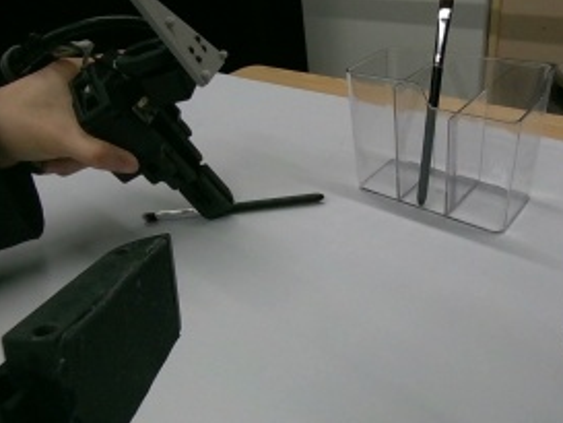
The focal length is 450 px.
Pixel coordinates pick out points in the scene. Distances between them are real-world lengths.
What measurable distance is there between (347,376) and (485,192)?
0.153 metres

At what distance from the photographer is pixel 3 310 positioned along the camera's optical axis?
332 millimetres

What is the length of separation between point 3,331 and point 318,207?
0.769 ft

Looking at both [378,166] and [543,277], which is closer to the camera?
[543,277]

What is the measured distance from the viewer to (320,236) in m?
0.335

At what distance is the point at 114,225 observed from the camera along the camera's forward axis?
0.400 m

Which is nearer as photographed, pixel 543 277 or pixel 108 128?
pixel 543 277

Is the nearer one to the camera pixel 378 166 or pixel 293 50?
pixel 378 166

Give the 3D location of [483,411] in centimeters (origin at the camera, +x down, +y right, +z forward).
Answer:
(9.6, 9.6, 20.1)

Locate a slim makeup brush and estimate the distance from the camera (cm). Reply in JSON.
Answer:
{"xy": [248, 203], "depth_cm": 37.8}

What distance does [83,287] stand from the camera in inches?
2.90

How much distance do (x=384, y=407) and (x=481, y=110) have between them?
22.2 centimetres

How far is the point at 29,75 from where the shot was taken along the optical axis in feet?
1.032

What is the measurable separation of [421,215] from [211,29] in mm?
1359

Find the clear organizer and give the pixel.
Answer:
(454, 141)

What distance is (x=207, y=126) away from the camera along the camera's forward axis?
21.45 inches

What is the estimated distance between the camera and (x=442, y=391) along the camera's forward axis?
0.214 metres

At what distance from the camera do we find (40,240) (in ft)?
1.309

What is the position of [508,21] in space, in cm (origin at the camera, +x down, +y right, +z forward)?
(-58.4, 69.6, 131.4)
